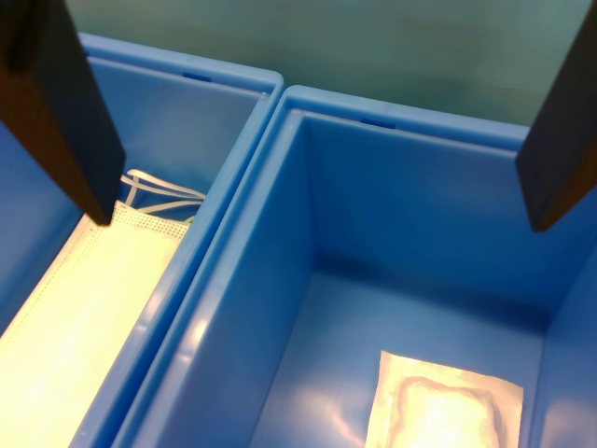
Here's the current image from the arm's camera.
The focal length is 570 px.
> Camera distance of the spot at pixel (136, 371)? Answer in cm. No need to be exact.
Looks like 19 cm.
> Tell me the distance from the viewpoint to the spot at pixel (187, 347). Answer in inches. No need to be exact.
I'd estimate 8 in.
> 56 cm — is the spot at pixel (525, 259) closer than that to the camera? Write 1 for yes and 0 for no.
1
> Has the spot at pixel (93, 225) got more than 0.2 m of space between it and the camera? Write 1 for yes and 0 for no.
1
